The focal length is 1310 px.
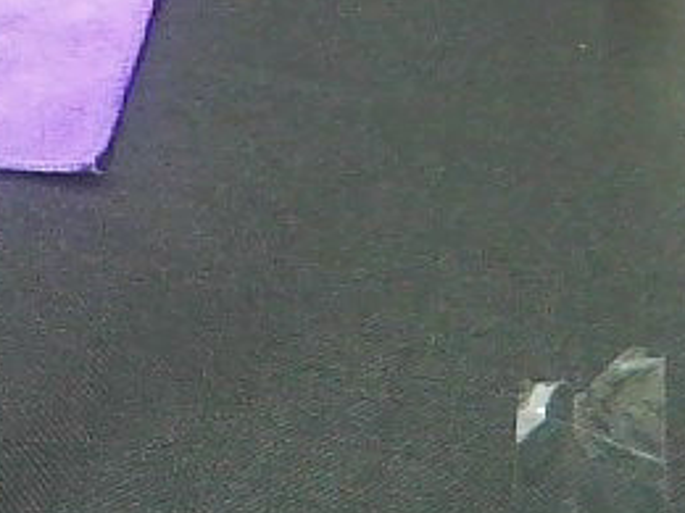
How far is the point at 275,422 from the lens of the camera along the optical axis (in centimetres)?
38.7

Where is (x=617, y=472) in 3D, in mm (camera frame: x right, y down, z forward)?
(81, 63, 381)

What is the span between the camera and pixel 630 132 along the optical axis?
0.46 metres

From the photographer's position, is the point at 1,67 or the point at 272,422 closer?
the point at 272,422

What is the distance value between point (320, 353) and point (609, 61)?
16.5 cm

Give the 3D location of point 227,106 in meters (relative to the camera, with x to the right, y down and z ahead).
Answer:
(-0.039, -0.052, 0.462)

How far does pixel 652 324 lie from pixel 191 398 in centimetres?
14.6

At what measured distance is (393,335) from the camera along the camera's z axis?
407 millimetres

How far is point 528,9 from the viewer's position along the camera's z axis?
1.629ft

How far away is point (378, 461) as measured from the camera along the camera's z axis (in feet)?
1.25

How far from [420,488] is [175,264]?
0.11 m

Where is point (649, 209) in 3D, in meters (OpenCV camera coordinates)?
(0.103, -0.016, 0.442)

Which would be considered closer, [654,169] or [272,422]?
[272,422]

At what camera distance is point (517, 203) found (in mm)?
440

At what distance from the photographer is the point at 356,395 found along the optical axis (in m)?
0.39

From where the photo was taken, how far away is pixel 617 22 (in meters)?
0.49

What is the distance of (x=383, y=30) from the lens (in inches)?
19.17

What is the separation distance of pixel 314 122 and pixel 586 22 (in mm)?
113

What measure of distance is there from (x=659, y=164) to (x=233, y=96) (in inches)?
5.88

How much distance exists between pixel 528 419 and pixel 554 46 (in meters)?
0.16
